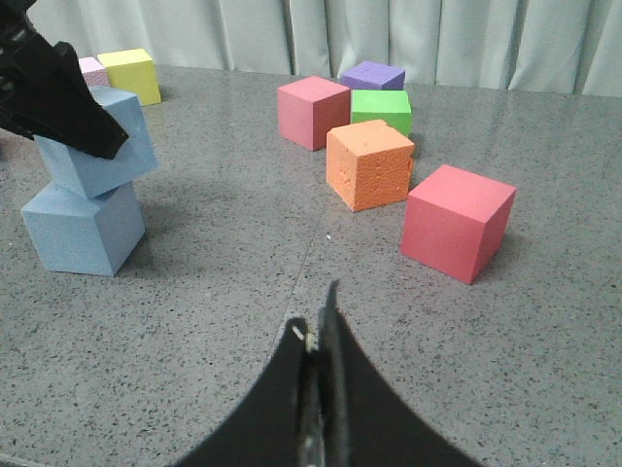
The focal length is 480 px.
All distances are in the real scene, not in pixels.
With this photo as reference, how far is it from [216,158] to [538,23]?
0.471m

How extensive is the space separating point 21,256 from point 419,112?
0.489 metres

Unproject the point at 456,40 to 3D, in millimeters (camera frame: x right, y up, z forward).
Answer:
(211, 258, 685)

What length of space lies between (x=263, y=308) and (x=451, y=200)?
16.1 cm

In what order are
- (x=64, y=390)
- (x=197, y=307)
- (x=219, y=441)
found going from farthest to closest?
(x=197, y=307), (x=64, y=390), (x=219, y=441)

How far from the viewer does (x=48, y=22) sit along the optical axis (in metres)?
0.819

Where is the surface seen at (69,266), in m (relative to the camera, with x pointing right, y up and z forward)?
(-0.189, -0.035, 0.383)

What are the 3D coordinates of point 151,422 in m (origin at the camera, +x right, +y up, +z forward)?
(-0.092, -0.117, 0.282)

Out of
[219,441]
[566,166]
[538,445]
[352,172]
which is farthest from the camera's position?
[566,166]

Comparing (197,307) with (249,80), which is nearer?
(197,307)

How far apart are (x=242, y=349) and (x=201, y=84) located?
20.37 inches

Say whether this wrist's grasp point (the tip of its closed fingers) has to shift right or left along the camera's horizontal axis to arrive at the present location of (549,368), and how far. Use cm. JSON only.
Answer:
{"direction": "right", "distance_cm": 15.2}

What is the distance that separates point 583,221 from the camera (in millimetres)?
438

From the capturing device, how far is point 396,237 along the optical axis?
0.420 metres

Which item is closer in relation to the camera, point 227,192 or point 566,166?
point 227,192

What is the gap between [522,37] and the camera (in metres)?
0.671

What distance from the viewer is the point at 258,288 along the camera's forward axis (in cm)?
37.1

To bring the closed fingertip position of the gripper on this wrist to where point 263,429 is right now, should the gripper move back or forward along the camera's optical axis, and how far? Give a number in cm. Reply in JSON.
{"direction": "back", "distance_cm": 4.6}

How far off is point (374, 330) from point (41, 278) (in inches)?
10.39

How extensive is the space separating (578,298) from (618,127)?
348 millimetres

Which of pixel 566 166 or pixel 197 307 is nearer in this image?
pixel 197 307

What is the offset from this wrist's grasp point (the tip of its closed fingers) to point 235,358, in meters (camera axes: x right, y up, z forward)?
(-0.051, -0.058, 0.201)

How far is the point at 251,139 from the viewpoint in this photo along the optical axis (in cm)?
58.0

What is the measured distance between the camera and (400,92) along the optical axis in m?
0.536

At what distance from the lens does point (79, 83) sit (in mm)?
297

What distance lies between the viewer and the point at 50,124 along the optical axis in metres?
0.295

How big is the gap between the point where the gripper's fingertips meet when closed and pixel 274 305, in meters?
0.242
